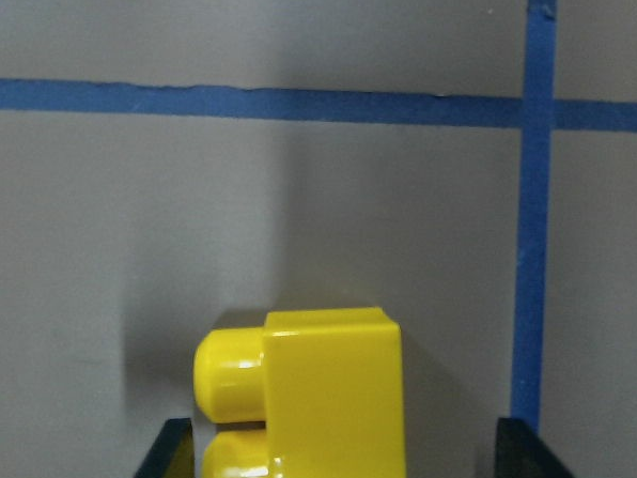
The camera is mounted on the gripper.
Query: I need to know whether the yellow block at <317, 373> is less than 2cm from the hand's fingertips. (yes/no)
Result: no
